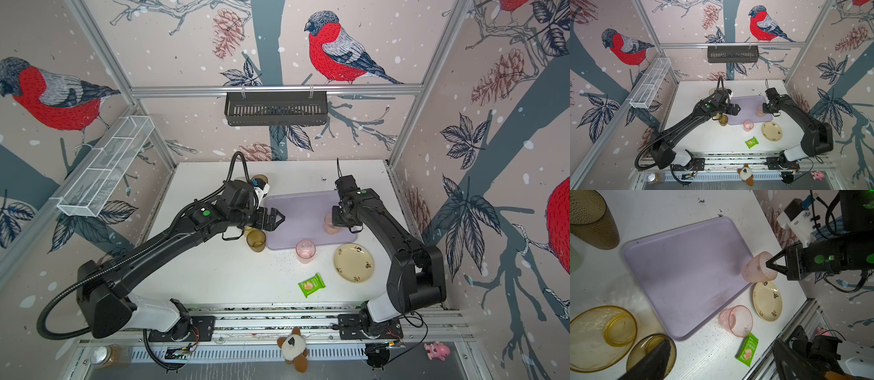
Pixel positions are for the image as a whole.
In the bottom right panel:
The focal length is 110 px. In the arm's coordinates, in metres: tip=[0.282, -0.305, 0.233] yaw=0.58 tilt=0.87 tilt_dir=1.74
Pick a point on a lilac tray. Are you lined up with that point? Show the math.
Lilac tray: pixel (685, 268)
Spot straight below the gripper: (685, 328)
Gap right in the picture ≈ -0.013 m
Gap up in the picture ≈ 0.155 m
Picture right, in the arm's axes = (cos(yaw), sin(yaw)) = (cos(0.58), sin(0.58)) = (0.836, 0.548)
Picture up, in the arm's axes = (-sin(yaw), cos(yaw)) = (-0.548, 0.836)
Move = gap right × picture right + gap up × picture up = -0.013 × (0.836, 0.548) + 0.155 × (-0.548, 0.836) = (-0.096, 0.122) m
Goal = tip + move = (0.282, -0.305) + (-0.096, 0.122) = (0.186, -0.183) m
Distance to move = √((-0.096)² + 0.122²) = 0.155 m
Lined up (within 0.02 m)? 0.155 ≥ 0.02, so no
